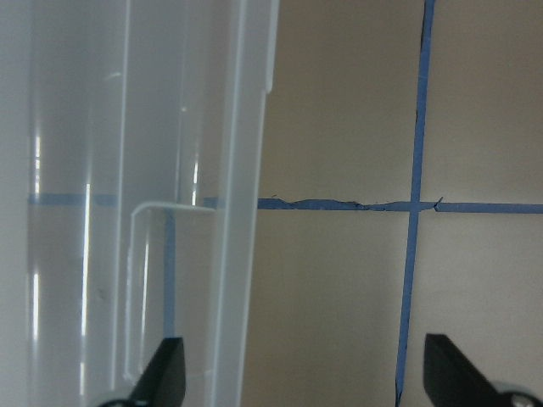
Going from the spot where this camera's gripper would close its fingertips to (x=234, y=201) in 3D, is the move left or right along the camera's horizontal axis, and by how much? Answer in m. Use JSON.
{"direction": "left", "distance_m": 0.050}

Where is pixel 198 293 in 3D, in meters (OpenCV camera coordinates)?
(-0.074, 0.088, 0.372)

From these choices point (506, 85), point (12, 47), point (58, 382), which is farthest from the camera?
point (506, 85)

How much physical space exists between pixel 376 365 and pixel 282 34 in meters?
0.344

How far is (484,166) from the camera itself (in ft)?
1.320

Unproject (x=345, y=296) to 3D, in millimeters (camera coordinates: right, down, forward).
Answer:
(70, 97, 397)

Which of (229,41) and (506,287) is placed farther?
(506,287)

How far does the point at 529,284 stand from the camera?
0.430m

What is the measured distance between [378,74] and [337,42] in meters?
0.049

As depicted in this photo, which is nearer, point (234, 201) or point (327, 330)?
point (234, 201)

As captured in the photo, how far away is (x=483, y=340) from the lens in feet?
1.409

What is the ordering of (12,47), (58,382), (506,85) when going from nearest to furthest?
1. (12,47)
2. (58,382)
3. (506,85)

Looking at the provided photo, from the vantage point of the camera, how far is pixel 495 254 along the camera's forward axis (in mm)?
418

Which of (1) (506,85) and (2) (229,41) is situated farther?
(1) (506,85)

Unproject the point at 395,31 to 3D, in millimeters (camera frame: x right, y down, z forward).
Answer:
(112, -159, 369)

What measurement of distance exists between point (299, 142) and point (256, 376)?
236 millimetres

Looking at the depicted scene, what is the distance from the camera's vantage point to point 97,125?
33.8cm

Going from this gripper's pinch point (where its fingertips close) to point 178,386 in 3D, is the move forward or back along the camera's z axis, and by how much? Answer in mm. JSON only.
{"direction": "back", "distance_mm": 22}

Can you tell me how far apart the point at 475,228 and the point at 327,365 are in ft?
0.687

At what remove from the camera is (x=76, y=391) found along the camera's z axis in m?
0.365

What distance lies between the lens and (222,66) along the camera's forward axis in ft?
1.143

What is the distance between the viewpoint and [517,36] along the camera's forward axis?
389 millimetres

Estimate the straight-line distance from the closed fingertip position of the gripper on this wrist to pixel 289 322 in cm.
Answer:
23.9

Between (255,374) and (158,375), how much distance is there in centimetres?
30.1

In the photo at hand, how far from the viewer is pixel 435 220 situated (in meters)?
0.402

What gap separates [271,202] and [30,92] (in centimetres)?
22.6

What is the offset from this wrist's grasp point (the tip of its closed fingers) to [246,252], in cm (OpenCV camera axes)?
(-4.0, -1.1, 21.5)
